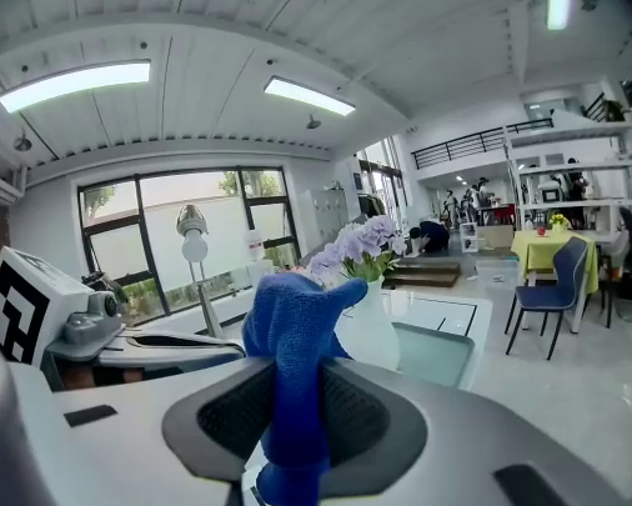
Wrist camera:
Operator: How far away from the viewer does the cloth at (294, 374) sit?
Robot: 8 centimetres
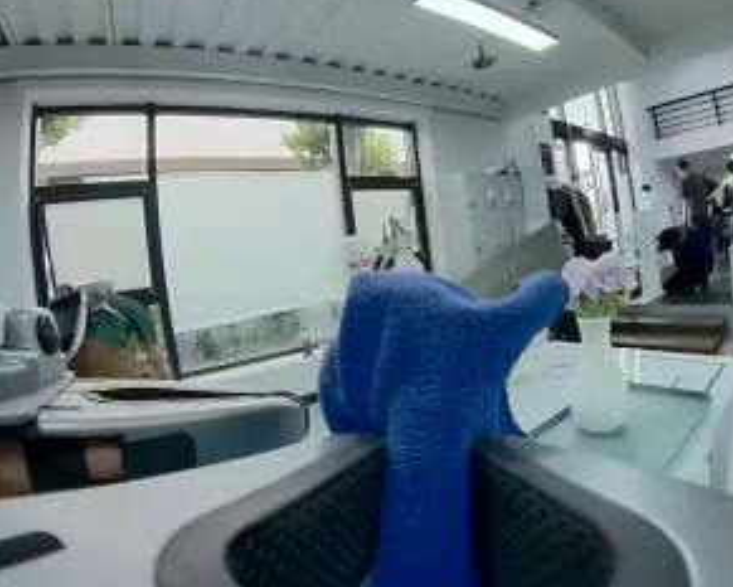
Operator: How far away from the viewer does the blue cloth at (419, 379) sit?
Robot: 10 centimetres
